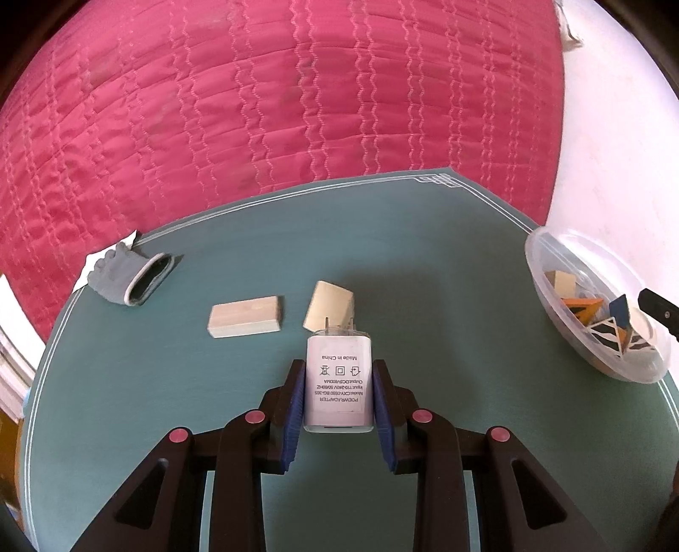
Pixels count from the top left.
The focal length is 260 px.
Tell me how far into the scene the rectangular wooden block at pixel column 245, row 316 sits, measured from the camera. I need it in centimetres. 19.8 cm.
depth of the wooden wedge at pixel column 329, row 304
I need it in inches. 7.5 in.
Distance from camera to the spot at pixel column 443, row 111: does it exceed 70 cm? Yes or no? No.
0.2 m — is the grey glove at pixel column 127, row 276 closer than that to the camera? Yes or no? No.
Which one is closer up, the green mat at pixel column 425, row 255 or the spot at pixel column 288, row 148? The green mat at pixel column 425, row 255.
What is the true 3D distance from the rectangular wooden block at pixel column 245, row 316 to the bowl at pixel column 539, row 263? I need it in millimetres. 262 mm.
